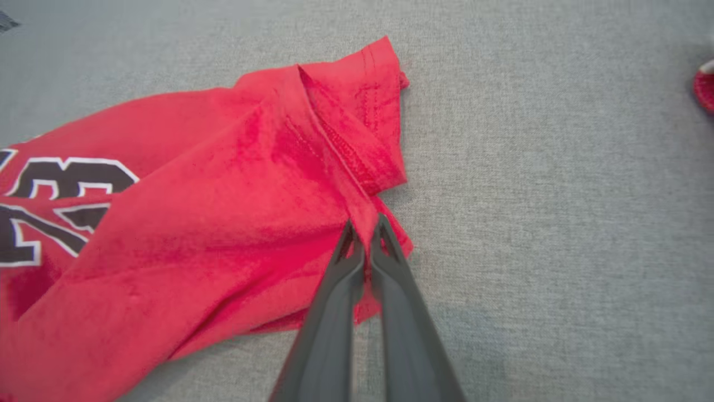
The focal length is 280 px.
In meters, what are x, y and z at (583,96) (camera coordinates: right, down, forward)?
(0.130, -0.059, 0.151)

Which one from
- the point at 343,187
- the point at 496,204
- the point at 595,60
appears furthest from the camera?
the point at 595,60

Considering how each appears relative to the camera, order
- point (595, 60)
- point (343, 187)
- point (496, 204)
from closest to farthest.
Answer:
point (343, 187)
point (496, 204)
point (595, 60)

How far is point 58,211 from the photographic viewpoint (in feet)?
0.419

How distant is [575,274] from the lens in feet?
0.403

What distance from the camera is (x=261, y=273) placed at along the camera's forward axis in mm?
124

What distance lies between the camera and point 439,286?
0.130 m

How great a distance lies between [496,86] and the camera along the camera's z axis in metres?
0.162

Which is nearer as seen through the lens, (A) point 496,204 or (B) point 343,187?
(B) point 343,187

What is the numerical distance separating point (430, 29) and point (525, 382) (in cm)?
21.0

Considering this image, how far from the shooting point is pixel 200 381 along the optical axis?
0.445ft

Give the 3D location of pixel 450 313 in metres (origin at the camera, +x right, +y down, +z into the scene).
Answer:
(0.044, 0.053, 0.126)

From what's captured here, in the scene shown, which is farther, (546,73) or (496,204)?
(546,73)

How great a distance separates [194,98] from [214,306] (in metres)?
0.112

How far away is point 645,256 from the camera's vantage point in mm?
120

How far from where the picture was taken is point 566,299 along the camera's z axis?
12.1 centimetres

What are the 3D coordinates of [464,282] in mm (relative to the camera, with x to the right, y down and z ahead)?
(52, 39, 129)

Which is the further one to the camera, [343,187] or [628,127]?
[628,127]

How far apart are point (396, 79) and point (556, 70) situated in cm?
10.3

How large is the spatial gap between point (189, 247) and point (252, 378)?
0.071 meters

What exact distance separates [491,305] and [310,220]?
91 millimetres

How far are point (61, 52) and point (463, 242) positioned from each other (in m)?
0.424

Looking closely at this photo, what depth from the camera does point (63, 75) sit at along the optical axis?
0.246m
